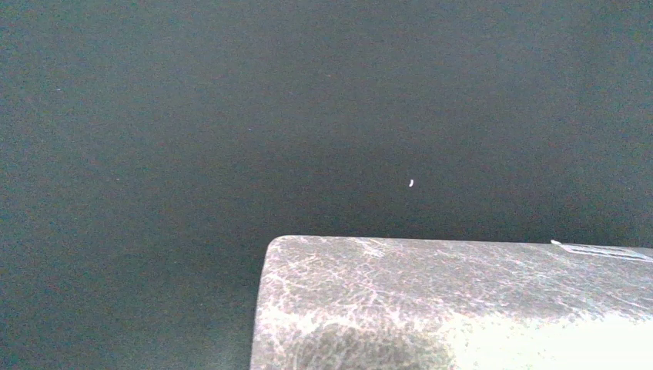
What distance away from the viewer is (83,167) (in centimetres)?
12.3

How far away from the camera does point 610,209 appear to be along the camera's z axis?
149 millimetres

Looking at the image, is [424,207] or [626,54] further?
[626,54]

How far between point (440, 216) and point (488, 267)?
47 millimetres

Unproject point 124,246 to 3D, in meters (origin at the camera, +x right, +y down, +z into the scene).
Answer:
(-0.075, 0.021, 0.122)

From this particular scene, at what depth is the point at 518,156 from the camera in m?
0.146

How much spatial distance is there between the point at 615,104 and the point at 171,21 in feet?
0.657

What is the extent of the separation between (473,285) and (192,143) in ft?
0.355

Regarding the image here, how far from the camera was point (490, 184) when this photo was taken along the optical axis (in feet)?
0.469

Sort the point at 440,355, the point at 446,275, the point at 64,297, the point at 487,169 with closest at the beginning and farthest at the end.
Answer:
the point at 440,355 < the point at 446,275 < the point at 64,297 < the point at 487,169

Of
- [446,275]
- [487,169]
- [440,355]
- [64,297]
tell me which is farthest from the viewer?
[487,169]

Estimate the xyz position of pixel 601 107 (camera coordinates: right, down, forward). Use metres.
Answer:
(0.126, -0.037, 0.154)

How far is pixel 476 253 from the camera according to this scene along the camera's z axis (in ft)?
0.335

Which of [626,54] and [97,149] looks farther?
[626,54]

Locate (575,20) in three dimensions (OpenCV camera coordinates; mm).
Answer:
(117, -79, 157)

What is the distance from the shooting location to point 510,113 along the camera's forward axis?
0.484ft

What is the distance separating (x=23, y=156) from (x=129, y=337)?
0.250ft

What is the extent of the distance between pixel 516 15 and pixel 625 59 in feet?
0.191

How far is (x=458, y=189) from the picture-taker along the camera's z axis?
141 millimetres

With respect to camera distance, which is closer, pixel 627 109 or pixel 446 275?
pixel 446 275

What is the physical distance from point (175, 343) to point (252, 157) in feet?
0.242

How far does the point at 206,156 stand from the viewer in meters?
0.129

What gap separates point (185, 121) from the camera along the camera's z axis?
0.129 m
